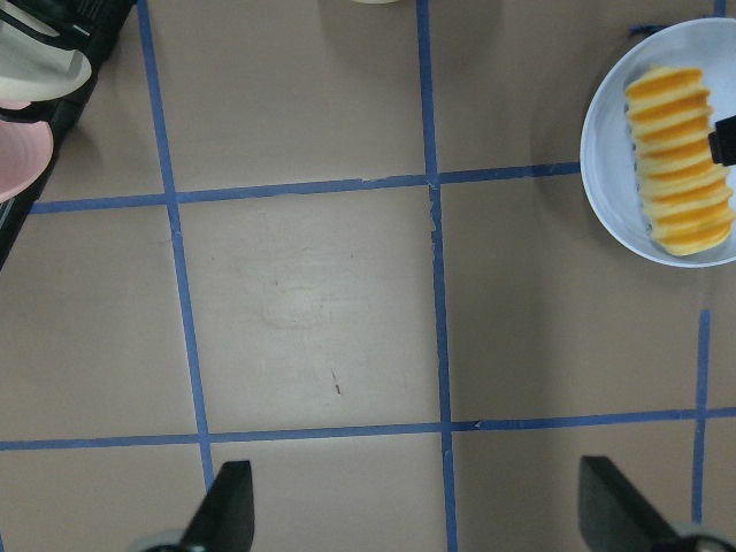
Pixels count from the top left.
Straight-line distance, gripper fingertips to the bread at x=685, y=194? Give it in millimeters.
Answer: Looks like 379mm.
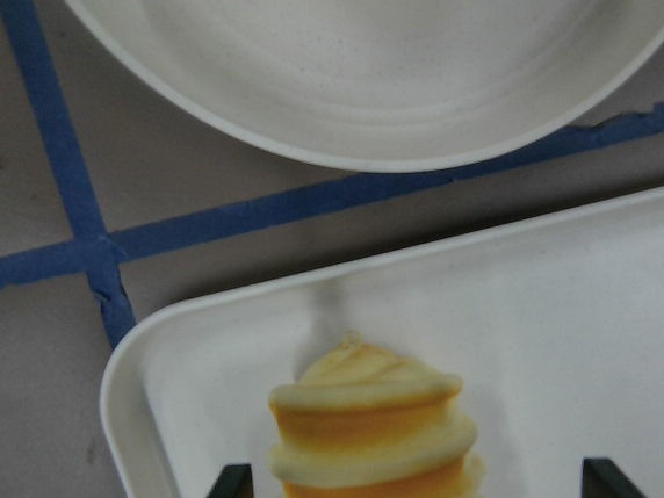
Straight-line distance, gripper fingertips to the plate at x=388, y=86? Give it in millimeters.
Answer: Looks like 116mm.
